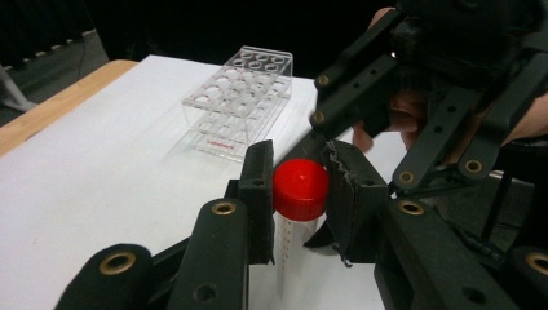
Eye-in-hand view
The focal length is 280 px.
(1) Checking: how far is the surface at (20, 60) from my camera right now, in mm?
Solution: 1812 mm
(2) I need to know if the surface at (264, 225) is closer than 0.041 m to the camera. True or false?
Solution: False
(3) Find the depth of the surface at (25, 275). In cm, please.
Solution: 24.7 cm
